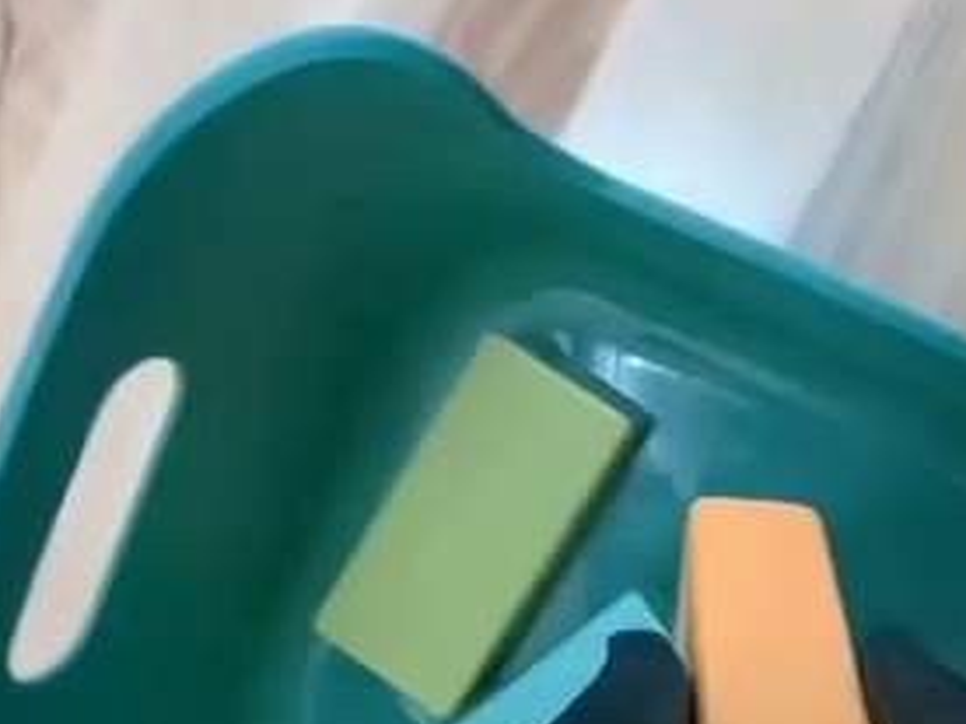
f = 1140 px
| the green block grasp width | 29 millimeters. |
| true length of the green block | 60 millimeters. |
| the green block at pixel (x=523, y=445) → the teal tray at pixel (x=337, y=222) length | 47 millimeters. |
